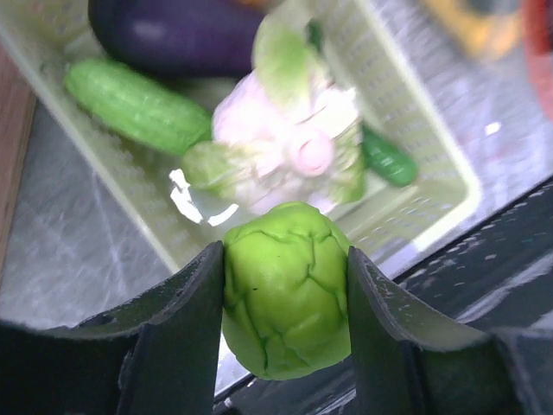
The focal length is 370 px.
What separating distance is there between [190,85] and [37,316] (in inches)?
9.12

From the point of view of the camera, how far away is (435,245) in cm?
34.6

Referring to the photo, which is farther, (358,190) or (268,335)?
(358,190)

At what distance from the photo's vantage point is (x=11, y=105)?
0.30 m

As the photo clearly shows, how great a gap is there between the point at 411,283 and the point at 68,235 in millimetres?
306

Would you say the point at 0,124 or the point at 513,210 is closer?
the point at 0,124

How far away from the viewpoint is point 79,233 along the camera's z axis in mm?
323

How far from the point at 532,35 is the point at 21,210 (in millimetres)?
427

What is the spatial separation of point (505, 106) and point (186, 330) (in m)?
0.38

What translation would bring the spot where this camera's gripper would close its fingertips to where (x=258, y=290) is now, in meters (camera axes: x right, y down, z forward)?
(-0.012, 0.011, -0.018)

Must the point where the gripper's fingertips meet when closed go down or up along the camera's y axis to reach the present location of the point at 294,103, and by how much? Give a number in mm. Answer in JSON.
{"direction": "up", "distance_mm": 85}

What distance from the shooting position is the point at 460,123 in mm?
341

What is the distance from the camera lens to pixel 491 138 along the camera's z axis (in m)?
0.34

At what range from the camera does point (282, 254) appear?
0.13 meters

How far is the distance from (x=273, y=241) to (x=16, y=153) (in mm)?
268

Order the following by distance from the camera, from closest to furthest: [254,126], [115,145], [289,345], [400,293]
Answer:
[400,293] < [289,345] < [254,126] < [115,145]

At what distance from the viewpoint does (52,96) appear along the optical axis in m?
0.24

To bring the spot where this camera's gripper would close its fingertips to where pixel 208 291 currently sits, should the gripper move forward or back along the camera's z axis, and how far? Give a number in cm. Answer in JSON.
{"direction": "back", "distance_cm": 4.1}

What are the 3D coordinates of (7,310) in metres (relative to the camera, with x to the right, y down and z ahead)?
(-0.221, 0.085, 0.324)

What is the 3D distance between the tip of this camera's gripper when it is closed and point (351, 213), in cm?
19.6

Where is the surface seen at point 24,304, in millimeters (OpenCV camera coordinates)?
(-208, 81, 324)

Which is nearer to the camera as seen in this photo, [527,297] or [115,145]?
[115,145]

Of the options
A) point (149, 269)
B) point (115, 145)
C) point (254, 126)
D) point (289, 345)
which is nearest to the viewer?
point (289, 345)

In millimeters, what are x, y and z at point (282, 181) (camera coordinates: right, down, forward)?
(5, -17, 256)

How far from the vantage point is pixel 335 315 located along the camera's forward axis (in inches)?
5.19

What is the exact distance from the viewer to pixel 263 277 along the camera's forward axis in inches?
5.18

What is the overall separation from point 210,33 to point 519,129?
0.981 ft
